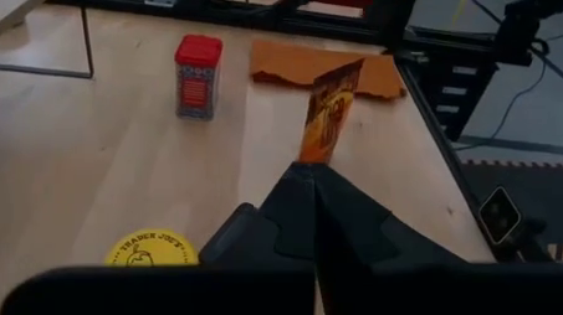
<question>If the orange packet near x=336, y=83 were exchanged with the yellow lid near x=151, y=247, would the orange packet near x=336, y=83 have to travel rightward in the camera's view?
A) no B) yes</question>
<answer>A) no</answer>
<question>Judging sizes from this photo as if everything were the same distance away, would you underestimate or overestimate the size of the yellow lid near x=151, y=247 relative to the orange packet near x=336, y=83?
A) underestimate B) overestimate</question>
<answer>B) overestimate</answer>
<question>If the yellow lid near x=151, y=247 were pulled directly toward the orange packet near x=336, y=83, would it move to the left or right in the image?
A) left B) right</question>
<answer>B) right</answer>
